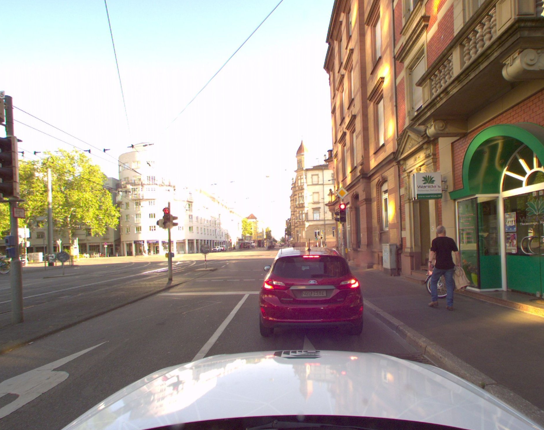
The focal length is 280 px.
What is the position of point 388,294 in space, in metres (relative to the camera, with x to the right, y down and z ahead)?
(3.12, 2.11, 7.19)

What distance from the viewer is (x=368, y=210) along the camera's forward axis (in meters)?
14.3

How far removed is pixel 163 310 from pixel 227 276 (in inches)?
272

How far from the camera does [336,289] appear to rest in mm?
4165

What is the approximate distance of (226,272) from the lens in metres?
15.5

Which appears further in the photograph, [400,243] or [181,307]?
[400,243]

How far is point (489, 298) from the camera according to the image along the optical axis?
5.67m

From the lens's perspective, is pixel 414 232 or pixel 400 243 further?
pixel 400 243

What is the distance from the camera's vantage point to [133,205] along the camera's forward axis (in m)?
65.7

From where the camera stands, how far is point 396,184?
11.1m

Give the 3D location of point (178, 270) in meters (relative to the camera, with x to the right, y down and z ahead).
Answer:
(-5.59, 3.36, 17.29)

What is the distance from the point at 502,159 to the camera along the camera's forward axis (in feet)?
20.1

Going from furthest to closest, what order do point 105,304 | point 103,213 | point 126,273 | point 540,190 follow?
point 103,213 > point 126,273 > point 105,304 > point 540,190

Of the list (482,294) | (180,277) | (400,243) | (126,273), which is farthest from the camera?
(126,273)

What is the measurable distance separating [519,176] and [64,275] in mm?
21138

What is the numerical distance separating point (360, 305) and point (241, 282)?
776 cm

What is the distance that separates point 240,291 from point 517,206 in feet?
29.0

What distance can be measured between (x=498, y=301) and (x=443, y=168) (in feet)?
12.1

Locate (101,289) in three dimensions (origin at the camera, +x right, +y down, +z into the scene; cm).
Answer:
(-597, 262, 1022)

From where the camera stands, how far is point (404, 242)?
10.4 metres

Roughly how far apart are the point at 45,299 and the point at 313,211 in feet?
185

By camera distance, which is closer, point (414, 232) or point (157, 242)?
point (414, 232)

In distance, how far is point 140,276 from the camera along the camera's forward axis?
14501 mm
